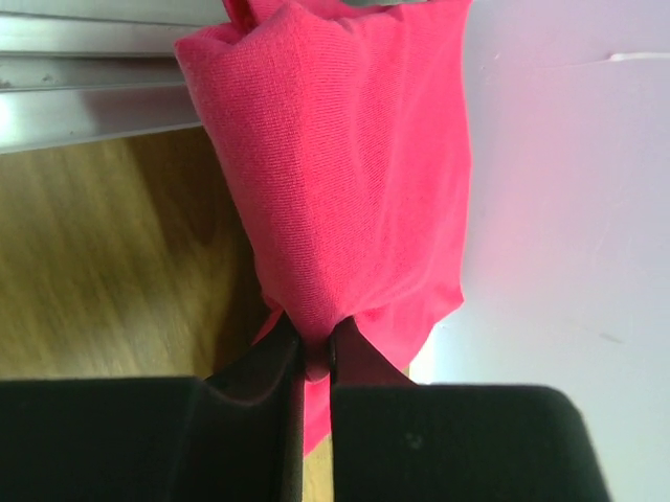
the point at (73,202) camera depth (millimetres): 113
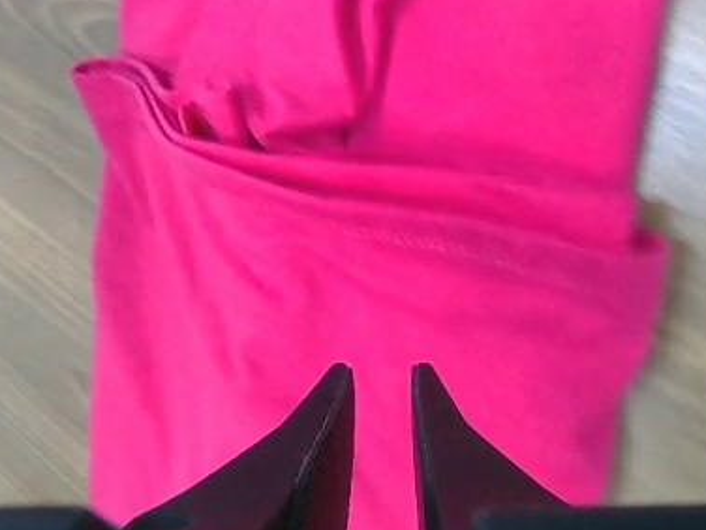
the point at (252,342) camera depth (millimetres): 270
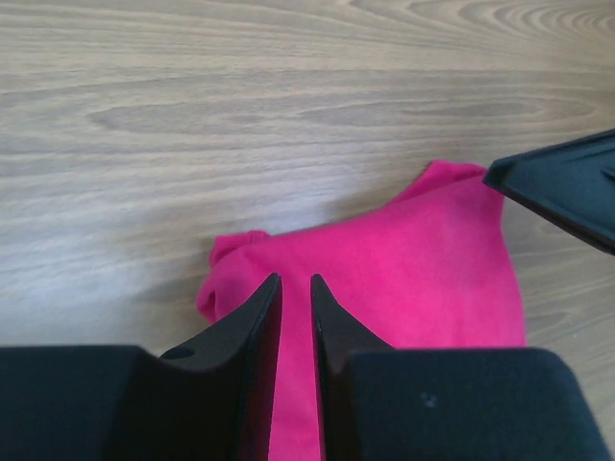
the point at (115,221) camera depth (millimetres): 190
